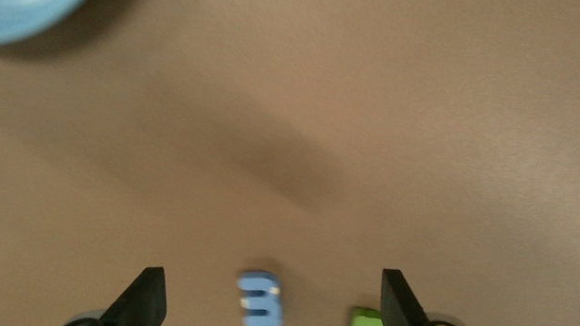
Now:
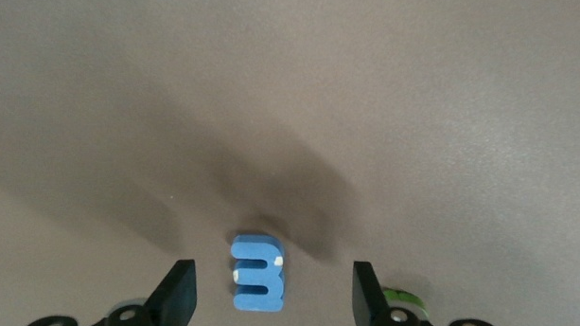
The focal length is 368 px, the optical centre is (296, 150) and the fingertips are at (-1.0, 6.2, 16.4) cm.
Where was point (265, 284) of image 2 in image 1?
[267, 308]
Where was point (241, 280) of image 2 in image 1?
[247, 305]
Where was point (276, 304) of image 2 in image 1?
[277, 323]
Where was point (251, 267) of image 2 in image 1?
[254, 296]
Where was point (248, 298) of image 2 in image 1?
[254, 319]
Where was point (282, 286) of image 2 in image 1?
[281, 309]
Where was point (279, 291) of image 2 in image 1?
[279, 313]
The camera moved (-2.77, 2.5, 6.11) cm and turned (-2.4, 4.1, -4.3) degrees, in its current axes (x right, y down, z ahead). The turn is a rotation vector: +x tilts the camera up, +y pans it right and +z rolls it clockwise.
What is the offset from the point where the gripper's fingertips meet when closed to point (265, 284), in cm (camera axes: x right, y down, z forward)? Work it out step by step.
Same point in image 1: (267, 308)
Lens distortion: small
Corrected for the turn = (267, 308) rotated by (2.4, -4.1, 4.3) degrees = (230, 288)
Shift in x = 230 - 265 = -35 px
Pixels from centre = 230 - 296 = -66 px
Depth = (focal length * move right - pixels from centre * move ahead) / shift = (368 * (-2.77) - (-66) * 6.11) / (-35) = (-1019.36 - (-403.26)) / (-35) = -616.1 / (-35) = 17.6 cm
Right of the camera = (x - centre x) * depth / focal length = (265 - 296) * 17.6 / 368 = -1.5 cm
Down from the camera = (y - centre y) * depth / focal length = (284 - 150) * 17.6 / 368 = 6.4 cm
Offset = (right, down, depth) - fingertips = (-1.5, 6.4, 17.6) - (-1.0, 6.2, 16.4) = (-0.5, 0.2, 1.2) cm
Between the fingers? maybe
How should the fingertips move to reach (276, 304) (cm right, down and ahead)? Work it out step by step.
Same point in image 1: (277, 323)
Lens distortion: small
Corrected for the turn = (277, 323) rotated by (2.4, -4.1, 4.3) degrees = (239, 303)
Shift in x = 239 - 276 = -37 px
Pixels from centre = 239 - 296 = -57 px
Depth = (focal length * move right - pixels from centre * move ahead) / shift = (368 * (-2.77) - (-57) * 6.11) / (-37) = (-1019.36 - (-348.27)) / (-37) = -671.09 / (-37) = 18.1 cm
Right of the camera = (x - centre x) * depth / focal length = (276 - 296) * 18.1 / 368 = -1.0 cm
Down from the camera = (y - centre y) * depth / focal length = (304 - 150) * 18.1 / 368 = 7.6 cm
Offset = (right, down, depth) - fingertips = (-1.0, 7.6, 18.1) - (-1.0, 6.2, 16.4) = (0.0, 1.4, 1.7) cm
Between the fingers? no
